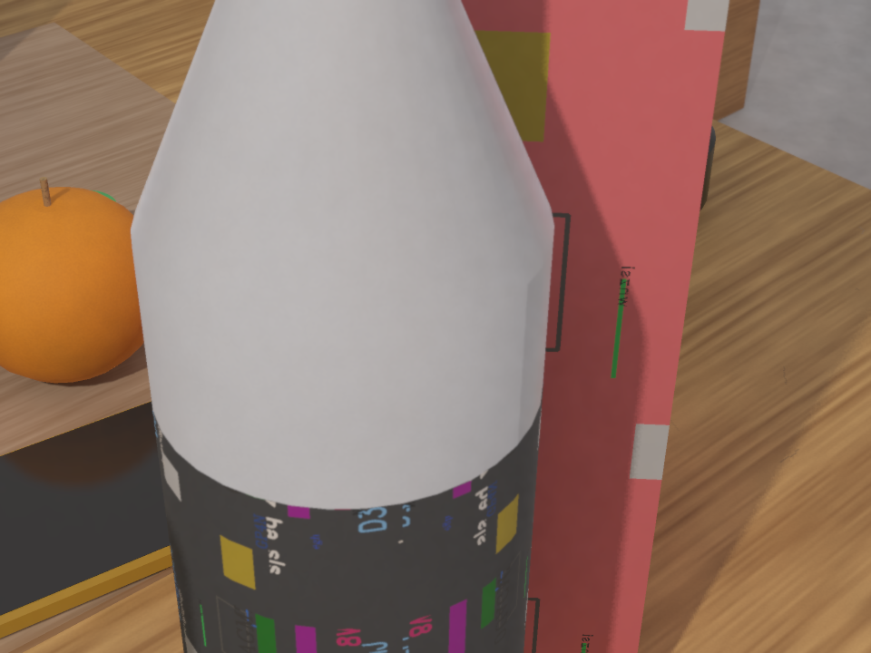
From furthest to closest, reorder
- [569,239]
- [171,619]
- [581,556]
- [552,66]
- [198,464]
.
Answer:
[171,619], [581,556], [569,239], [552,66], [198,464]

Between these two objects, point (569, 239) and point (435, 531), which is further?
point (569, 239)

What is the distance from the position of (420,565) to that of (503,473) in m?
0.022

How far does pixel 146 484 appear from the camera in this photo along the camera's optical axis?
1.516 feet

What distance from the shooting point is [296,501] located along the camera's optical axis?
0.252 metres

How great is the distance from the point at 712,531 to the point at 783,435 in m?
0.058

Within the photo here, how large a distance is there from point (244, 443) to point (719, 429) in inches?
11.41

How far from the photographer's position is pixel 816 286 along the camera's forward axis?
1.900 feet

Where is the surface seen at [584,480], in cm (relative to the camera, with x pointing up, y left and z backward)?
(-3.7, -3.6, -34.8)

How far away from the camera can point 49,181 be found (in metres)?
0.632

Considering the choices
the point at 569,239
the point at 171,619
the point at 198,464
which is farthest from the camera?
the point at 171,619

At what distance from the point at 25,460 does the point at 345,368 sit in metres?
0.267

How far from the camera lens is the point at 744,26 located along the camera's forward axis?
193.0 centimetres

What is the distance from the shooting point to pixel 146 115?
0.683 meters

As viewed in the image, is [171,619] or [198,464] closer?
[198,464]

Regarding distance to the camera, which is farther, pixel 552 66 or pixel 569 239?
pixel 569 239

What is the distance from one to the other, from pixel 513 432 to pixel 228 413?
0.172 ft

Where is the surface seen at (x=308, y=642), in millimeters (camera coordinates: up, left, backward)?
(-60, 24, -273)

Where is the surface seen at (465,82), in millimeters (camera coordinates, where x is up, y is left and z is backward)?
(39, -5, -234)

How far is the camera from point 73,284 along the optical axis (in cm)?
47.7

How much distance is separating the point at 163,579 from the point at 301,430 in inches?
8.62

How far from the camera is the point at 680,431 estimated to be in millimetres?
505

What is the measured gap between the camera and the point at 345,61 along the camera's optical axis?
22.2cm
